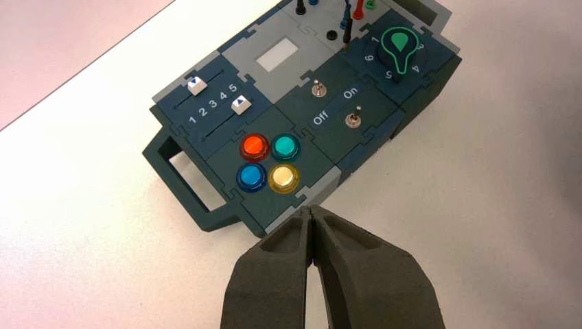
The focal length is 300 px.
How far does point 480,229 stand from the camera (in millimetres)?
368

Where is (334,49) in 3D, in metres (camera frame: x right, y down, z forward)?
(0.054, -0.141, 0.359)

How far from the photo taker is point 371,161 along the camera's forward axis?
403 mm

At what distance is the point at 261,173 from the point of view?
0.311 m

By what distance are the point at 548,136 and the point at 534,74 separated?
0.323ft

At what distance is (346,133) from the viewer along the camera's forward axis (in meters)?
0.325

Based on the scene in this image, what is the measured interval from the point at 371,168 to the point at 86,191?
397mm

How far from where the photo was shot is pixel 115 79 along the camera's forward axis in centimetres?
46.8

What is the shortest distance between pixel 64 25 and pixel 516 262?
77.2cm

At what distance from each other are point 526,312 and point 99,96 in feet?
2.112

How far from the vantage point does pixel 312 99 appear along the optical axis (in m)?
0.340

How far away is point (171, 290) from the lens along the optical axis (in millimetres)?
367

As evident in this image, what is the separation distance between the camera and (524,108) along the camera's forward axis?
413 mm

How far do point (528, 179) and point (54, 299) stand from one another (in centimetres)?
62.7

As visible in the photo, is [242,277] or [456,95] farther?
[456,95]

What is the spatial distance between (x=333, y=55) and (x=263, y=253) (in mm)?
319

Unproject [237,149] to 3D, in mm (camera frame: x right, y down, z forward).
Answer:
(-58, -19, 327)

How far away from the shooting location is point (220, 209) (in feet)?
1.013

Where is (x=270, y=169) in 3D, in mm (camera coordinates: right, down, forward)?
(-20, 4, 316)

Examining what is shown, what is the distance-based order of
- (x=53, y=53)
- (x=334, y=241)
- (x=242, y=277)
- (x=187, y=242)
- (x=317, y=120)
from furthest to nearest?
(x=53, y=53), (x=187, y=242), (x=317, y=120), (x=334, y=241), (x=242, y=277)

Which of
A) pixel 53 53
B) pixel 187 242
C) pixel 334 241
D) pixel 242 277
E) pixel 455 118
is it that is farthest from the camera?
pixel 53 53

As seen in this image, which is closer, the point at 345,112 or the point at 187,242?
the point at 345,112

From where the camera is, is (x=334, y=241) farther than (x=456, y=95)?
No
